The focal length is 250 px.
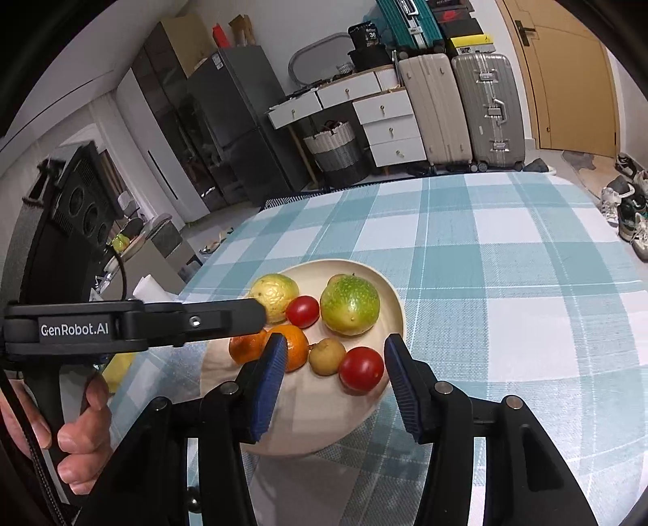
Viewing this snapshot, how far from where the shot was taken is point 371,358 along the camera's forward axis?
160mm

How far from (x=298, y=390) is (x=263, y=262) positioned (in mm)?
236

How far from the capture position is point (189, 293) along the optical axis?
1.347ft

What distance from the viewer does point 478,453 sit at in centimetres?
10.7

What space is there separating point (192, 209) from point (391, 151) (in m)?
2.730

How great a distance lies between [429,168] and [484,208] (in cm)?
158.2

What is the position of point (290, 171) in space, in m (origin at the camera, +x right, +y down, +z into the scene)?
(-0.401, -0.969, 2.068)

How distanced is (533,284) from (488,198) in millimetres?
166

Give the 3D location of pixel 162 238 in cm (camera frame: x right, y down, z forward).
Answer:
(-120.1, -28.7, 140.2)

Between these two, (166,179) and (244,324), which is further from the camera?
(166,179)

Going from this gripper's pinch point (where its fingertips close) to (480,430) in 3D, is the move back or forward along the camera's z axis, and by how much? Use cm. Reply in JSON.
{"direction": "back", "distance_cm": 6.8}

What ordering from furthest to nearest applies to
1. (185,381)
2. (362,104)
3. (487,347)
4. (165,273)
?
(362,104) → (165,273) → (185,381) → (487,347)

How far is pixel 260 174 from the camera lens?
2137mm

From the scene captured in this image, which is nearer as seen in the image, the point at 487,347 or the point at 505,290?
the point at 487,347

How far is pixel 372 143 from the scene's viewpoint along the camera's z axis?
162.4 centimetres

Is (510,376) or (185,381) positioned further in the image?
(185,381)

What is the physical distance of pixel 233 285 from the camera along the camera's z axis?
0.361 meters

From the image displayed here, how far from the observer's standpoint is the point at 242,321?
0.446 feet

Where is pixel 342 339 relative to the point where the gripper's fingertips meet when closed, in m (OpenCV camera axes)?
(0.004, 0.015, 0.082)

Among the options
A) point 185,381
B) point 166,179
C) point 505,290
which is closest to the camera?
point 505,290

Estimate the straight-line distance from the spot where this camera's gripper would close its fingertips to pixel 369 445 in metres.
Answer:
0.079

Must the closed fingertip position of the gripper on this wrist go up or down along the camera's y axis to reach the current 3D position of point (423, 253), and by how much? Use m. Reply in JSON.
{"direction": "up", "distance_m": 0.065}

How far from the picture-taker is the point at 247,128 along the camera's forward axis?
1.785 metres

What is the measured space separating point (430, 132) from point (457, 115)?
0.238 m

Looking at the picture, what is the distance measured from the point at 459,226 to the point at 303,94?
5.927ft

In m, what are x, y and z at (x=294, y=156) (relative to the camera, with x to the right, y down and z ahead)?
(-0.377, -1.119, 2.053)

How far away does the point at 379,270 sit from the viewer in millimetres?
267
